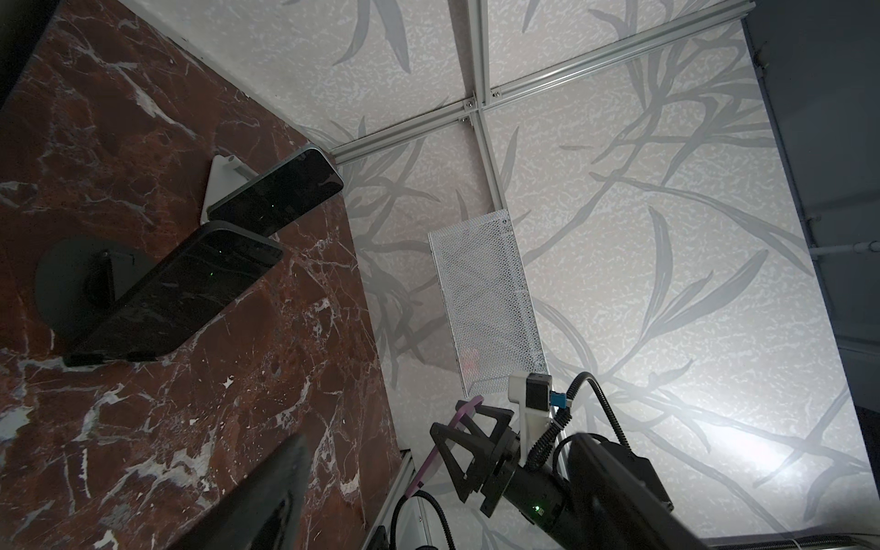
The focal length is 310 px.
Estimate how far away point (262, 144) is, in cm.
50.2
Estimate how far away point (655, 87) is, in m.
0.684
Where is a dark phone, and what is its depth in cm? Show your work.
Pixel: (285, 191)
Edges: (260, 175), (289, 222)
Apparent size = sqrt((289 - 260)**2 + (222 - 175)**2) = 55 px
Actual size ~ 6.6 cm
Distance = focal length * actual size / apparent size = 310 * 6.6 / 55 = 37.2 cm
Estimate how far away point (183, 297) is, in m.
0.233
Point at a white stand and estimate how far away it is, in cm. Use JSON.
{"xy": [230, 174], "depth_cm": 40.5}
